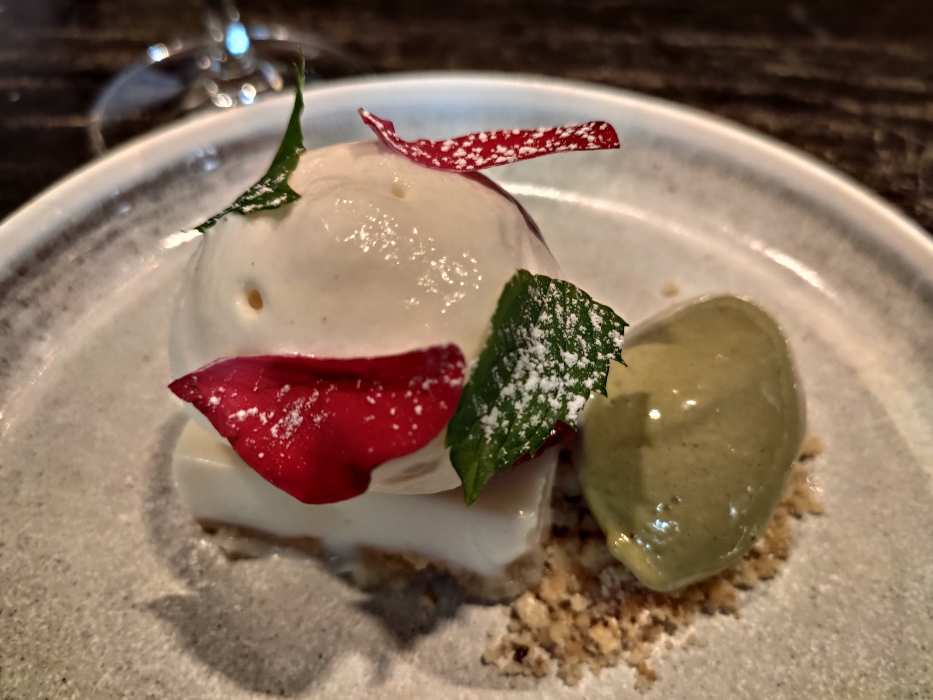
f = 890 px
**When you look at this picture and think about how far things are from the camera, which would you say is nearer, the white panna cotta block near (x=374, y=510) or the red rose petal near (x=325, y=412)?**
The red rose petal, it seems.

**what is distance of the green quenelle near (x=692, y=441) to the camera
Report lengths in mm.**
The green quenelle near (x=692, y=441) sits about 159 millimeters away.

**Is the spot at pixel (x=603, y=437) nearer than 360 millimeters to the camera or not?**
yep

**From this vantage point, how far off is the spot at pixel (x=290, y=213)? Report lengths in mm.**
144 millimeters from the camera.

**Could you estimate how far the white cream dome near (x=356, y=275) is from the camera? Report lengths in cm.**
14.0 centimeters from the camera.

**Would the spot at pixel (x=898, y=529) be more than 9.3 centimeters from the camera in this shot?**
yep

